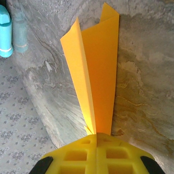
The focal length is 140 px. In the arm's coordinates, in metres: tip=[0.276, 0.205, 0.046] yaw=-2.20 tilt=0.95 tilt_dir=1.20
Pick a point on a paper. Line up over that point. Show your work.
Paper: pixel (100, 72)
Where the gripper would land: (129, 117)
Offset right in the image: about -0.021 m
Offset up in the image: about 0.036 m
Image right, in the arm's axes = (cos(yaw), sin(yaw)) = (cos(-2.20), sin(-2.20)) = (-0.589, -0.808)
Image up, in the arm's axes = (-sin(yaw), cos(yaw)) = (0.808, -0.589)
Move = offset right * image right + offset up * image up = -0.021 * (-0.589, -0.808) + 0.036 * (0.808, -0.589) = (0.041, -0.004) m
New position = tip + move = (0.276, 0.205) + (0.041, -0.004) = (0.317, 0.201) m
Length of the move = sqrt(0.041^2 + (-0.004)^2) = 0.041 m
Already lined up (within 0.02 m)? 0.041 >= 0.02, so no
